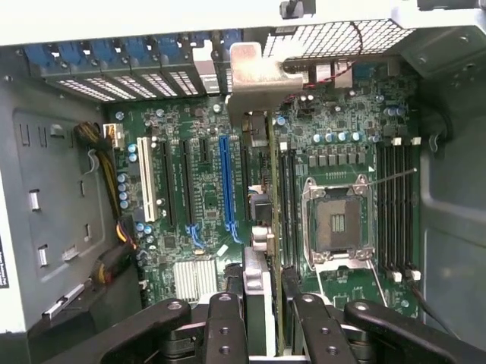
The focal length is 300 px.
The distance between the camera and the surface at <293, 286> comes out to 4.9 inches.
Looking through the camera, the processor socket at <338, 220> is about 12.6 inches away.
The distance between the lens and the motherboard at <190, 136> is 12.1 inches.
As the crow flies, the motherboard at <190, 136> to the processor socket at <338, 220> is 7.1 inches.
